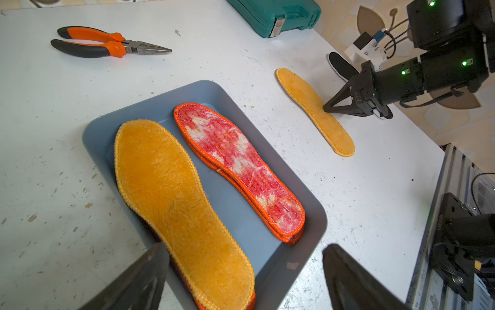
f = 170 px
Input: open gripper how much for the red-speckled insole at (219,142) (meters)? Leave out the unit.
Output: 0.057
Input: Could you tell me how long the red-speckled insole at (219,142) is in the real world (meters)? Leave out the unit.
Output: 0.242
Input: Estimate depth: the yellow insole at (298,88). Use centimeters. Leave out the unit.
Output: 39.0
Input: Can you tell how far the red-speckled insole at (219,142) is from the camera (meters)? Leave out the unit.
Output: 0.251
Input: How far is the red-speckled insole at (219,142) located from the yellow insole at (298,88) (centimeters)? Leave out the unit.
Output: 24.3
